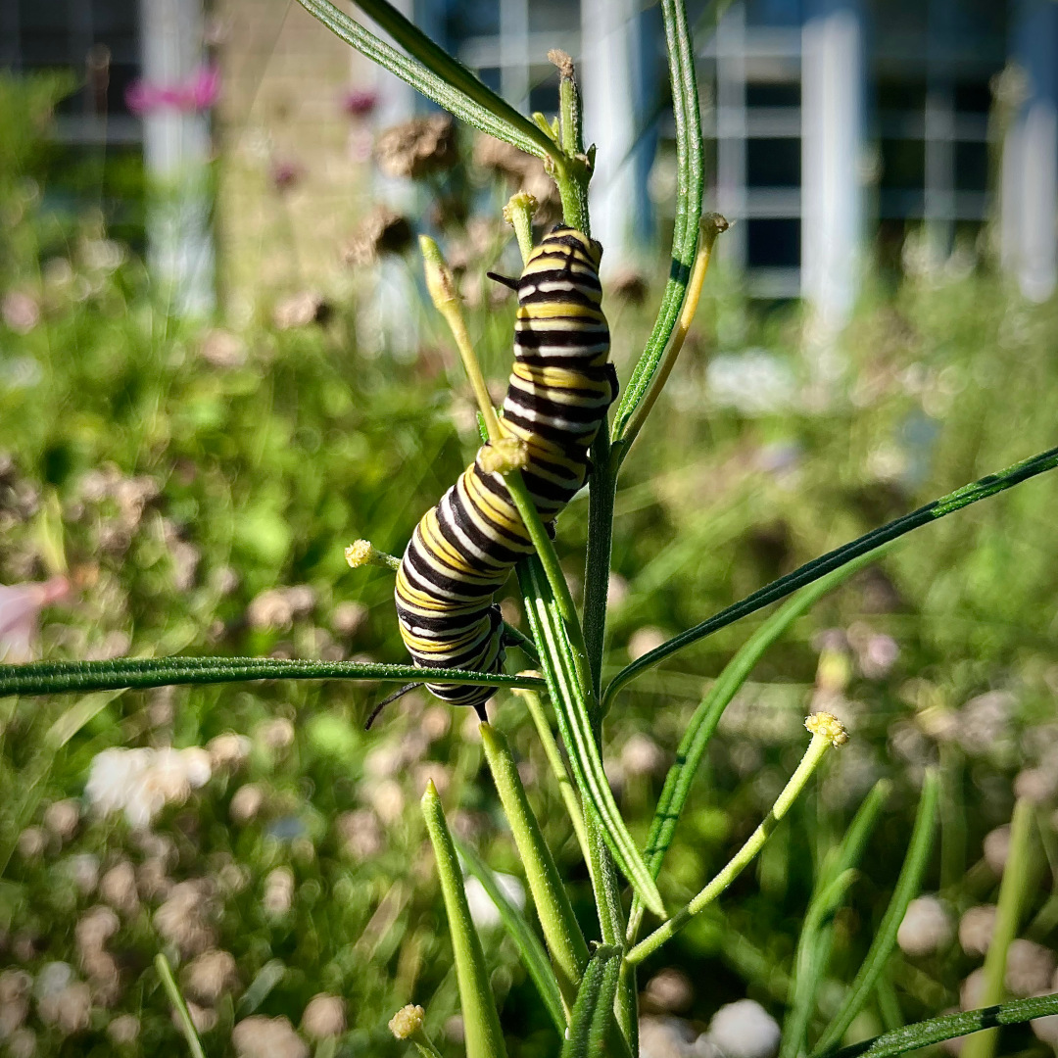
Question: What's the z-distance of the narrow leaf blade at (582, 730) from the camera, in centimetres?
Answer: Maybe 10.4 centimetres.

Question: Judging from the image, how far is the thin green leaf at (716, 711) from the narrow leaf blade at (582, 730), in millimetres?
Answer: Looks like 22 millimetres.

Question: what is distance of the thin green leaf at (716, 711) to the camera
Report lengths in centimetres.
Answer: Approximately 12.3 centimetres.

